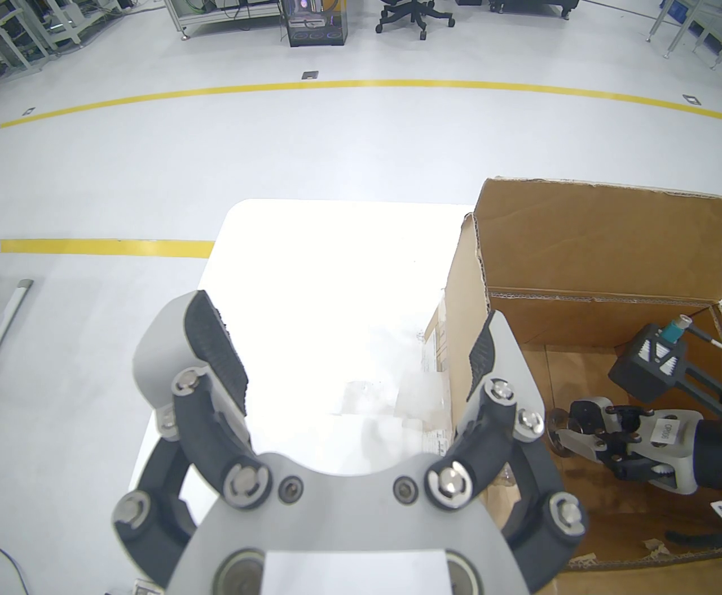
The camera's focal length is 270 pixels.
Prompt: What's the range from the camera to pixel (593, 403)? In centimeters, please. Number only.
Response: 29.7

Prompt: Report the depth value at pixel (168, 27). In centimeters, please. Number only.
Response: 258.1

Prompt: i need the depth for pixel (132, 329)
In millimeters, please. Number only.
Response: 1156

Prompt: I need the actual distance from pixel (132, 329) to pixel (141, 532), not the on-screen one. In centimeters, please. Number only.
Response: 143.1

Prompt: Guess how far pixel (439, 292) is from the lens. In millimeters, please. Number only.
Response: 461

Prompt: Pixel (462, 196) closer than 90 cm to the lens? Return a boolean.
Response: false

